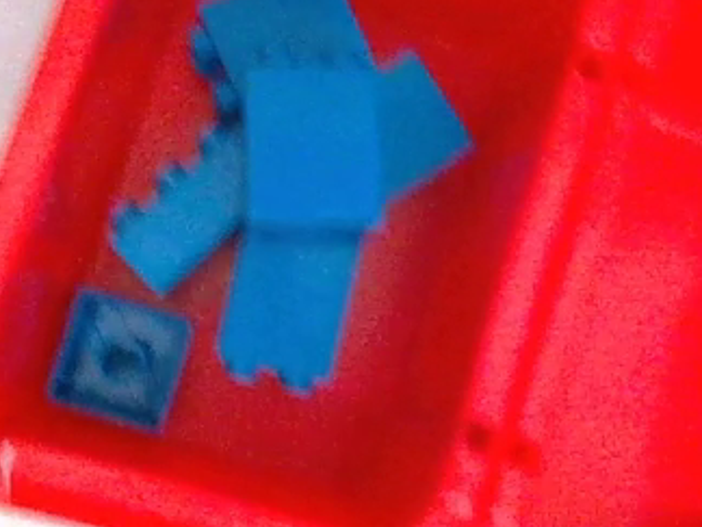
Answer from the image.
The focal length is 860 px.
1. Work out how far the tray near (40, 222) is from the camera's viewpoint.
18.9 cm.
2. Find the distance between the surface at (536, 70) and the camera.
22.7 cm.
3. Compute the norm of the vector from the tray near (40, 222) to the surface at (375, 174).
7.7 cm.
